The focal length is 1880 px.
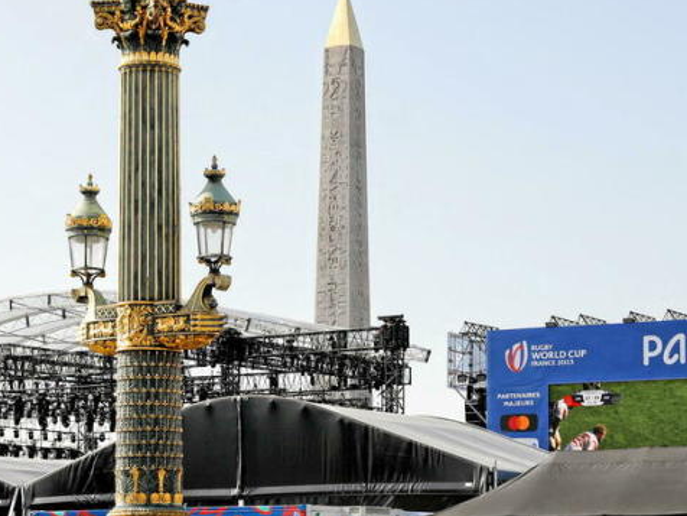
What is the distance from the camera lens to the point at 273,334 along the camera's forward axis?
203 ft

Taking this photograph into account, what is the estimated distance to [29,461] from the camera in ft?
165

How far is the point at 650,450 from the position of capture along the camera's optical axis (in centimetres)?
2587

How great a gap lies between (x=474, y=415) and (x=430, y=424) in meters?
29.0

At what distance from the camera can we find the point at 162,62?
21.1 meters

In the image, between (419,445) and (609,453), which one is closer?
(609,453)

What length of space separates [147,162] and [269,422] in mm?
19855

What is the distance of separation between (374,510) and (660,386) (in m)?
33.4

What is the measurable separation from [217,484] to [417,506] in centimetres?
458

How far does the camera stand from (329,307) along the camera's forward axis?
206 ft

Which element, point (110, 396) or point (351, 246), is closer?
point (351, 246)

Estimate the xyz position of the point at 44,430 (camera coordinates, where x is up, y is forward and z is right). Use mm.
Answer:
(-6876, 74793, -11991)

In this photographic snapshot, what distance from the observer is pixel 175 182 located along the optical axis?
2110 centimetres

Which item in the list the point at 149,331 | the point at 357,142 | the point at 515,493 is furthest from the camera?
the point at 357,142

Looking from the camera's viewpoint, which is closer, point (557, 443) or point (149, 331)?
point (149, 331)

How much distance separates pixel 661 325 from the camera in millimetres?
60113

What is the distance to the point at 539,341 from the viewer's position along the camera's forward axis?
62.9m

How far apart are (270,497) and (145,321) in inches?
788

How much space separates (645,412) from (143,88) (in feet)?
135

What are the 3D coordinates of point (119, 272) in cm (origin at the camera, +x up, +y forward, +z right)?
(-16, 2106, -252)

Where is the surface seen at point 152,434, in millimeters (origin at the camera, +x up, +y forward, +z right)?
(-1956, 20776, -2125)

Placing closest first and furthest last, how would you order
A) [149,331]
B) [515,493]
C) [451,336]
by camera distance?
[149,331]
[515,493]
[451,336]

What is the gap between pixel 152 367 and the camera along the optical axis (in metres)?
20.8
